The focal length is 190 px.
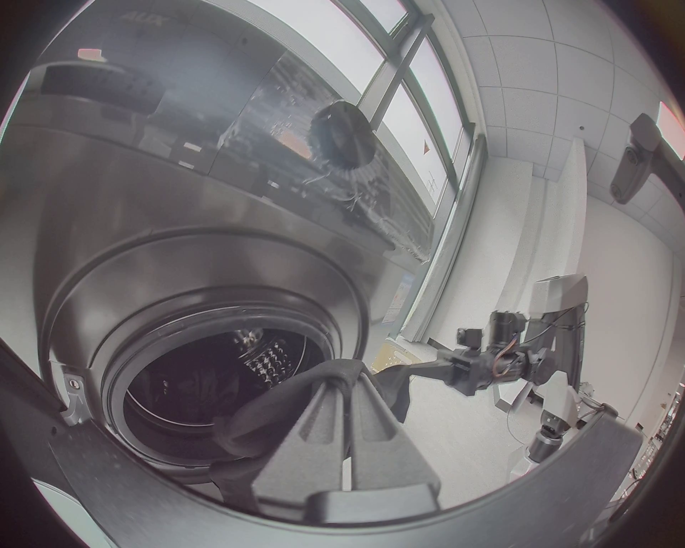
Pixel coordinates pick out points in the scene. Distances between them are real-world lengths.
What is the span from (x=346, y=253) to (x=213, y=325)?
0.142 meters

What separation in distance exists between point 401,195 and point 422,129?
5.184 ft

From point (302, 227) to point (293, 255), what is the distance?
2.6cm

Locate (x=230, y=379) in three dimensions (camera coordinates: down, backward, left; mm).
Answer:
(211, -303, 221)

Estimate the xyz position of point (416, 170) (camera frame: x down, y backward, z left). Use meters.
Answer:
(-0.858, -1.349, -0.622)

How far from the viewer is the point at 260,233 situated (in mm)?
128

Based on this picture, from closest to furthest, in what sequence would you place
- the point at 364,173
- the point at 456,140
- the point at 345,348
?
the point at 364,173 < the point at 345,348 < the point at 456,140

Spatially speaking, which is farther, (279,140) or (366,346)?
(366,346)

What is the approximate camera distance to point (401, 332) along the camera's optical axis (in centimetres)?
210.8

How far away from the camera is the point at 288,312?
0.180 meters

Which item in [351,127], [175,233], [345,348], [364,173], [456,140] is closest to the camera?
[175,233]

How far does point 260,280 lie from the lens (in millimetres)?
149

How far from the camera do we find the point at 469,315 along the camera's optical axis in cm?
192.0

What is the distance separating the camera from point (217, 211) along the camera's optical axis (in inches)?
3.96

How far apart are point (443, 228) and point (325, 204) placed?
2176mm

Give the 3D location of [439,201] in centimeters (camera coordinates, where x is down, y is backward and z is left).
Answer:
(-81.1, -185.6, -109.6)

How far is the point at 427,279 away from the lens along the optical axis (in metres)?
2.019

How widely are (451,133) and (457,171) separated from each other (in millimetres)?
453

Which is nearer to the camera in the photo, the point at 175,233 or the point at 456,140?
the point at 175,233

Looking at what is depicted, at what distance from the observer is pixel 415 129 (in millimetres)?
1149

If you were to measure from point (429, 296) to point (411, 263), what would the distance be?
193.0 centimetres

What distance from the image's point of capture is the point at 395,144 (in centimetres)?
105.0

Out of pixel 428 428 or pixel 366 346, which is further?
pixel 428 428
